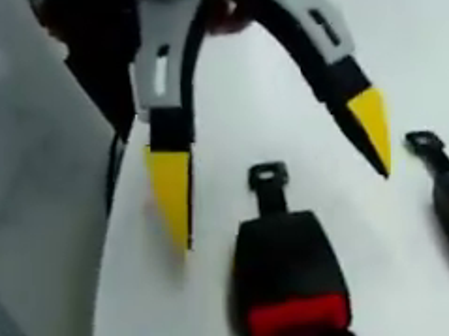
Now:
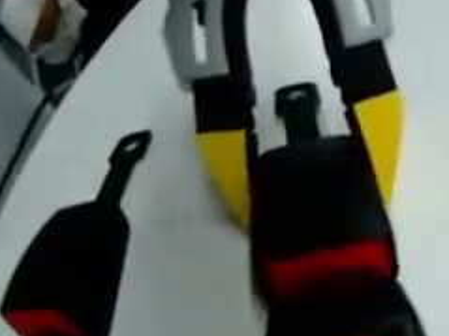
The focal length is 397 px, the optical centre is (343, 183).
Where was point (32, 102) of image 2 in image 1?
[104, 128]
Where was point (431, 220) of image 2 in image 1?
out of view
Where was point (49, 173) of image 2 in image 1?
hidden
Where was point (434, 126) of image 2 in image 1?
out of view
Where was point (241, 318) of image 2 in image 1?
out of view
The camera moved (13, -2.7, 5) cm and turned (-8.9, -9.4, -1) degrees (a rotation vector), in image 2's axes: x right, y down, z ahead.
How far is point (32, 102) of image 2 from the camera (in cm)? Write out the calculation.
Match in image 1: (104, 128)
Lens distortion: too large to triangulate
Depth ≈ 28.7 cm
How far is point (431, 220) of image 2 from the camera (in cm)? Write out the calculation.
Match in image 1: out of view, so can't triangulate
Depth ≈ 17.0 cm
